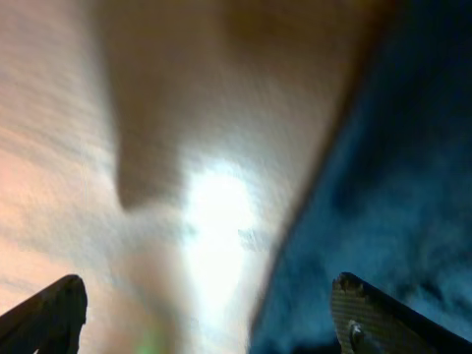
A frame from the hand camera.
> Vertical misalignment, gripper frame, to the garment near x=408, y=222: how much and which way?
0.7 centimeters up
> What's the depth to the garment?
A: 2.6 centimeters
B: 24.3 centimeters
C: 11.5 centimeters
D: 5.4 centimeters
C
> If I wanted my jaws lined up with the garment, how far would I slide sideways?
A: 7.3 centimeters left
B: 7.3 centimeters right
B
